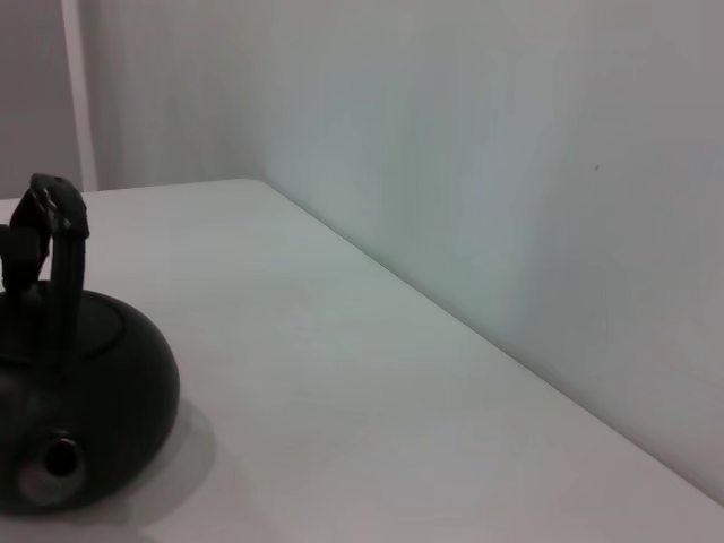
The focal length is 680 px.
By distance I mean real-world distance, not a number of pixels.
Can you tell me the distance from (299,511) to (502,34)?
0.319 metres

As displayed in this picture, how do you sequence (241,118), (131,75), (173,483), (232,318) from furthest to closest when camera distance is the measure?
1. (131,75)
2. (241,118)
3. (232,318)
4. (173,483)

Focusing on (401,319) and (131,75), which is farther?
(131,75)

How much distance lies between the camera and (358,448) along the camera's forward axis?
400 millimetres

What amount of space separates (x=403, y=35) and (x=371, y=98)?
2.68 inches

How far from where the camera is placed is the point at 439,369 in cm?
47.9

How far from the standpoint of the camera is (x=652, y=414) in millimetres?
410

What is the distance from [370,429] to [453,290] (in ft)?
0.547

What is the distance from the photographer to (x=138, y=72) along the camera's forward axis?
1113 mm

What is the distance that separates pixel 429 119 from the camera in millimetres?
529

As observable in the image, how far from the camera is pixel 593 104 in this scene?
1.322 ft

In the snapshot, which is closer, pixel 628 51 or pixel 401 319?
pixel 628 51

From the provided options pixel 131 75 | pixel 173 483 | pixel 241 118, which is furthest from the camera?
pixel 131 75

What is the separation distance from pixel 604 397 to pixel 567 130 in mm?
169

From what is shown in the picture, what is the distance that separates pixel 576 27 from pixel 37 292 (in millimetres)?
324

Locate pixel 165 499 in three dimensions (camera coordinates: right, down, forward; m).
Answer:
(-0.105, 0.117, 0.356)

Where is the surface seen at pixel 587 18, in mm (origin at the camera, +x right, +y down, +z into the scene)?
(124, -145, 394)

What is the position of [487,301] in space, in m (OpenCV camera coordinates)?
(0.088, 0.021, 0.514)

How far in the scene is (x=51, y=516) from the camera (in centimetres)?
34.0

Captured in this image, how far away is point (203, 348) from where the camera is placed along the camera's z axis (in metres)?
0.481

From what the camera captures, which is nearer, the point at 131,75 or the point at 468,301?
the point at 468,301

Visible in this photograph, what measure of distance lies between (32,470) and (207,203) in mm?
470

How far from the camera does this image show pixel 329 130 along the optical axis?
2.151ft
